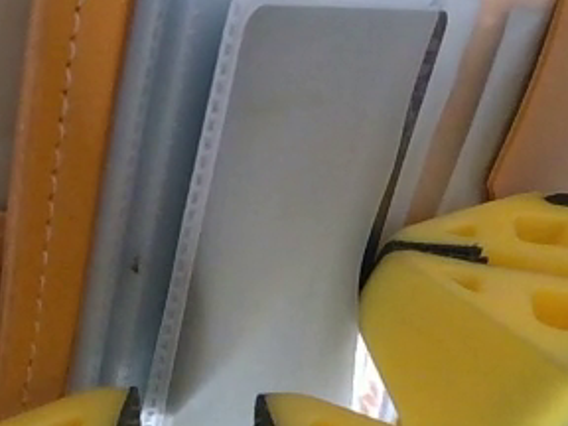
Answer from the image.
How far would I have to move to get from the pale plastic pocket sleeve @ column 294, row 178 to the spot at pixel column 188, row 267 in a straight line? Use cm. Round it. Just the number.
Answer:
2
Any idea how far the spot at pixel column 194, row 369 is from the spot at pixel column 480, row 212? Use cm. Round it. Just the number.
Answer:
7
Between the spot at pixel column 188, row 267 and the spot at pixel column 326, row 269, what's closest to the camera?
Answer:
spot at pixel column 188, row 267
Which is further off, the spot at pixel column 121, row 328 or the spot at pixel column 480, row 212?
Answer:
spot at pixel column 480, row 212
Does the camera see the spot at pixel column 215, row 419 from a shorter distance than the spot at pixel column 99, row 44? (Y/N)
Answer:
N
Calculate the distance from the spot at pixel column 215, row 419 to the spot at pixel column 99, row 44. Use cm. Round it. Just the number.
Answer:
6
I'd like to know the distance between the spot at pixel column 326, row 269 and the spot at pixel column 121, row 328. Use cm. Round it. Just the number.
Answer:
4
